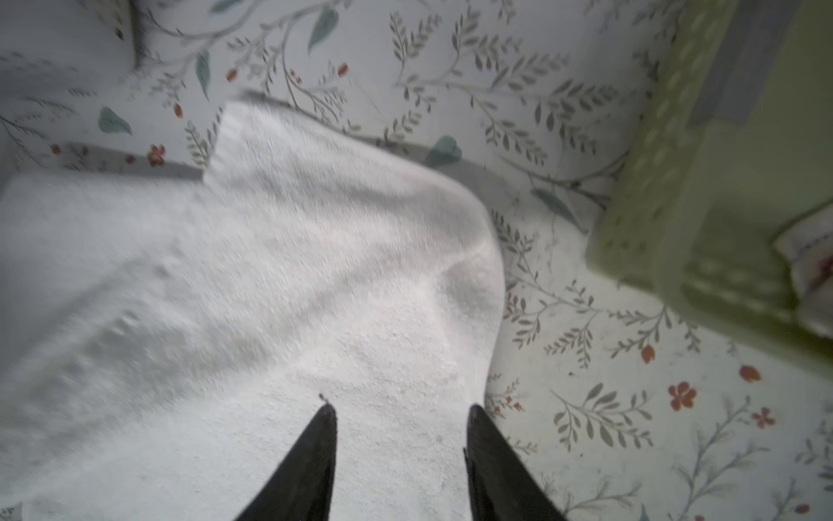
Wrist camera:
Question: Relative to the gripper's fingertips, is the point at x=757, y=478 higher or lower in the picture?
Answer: Lower.

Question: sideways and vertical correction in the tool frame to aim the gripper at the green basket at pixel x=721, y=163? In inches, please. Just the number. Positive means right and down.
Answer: +4.5, -2.7

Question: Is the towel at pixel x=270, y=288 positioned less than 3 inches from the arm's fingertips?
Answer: Nope.

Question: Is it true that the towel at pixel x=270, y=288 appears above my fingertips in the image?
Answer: Yep.

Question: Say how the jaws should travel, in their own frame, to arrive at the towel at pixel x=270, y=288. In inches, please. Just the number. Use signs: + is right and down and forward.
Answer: -3.7, +1.1, +4.6

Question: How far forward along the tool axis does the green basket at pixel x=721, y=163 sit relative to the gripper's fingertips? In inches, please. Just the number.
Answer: 1.7

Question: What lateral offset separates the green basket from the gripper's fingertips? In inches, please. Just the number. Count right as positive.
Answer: +4.5

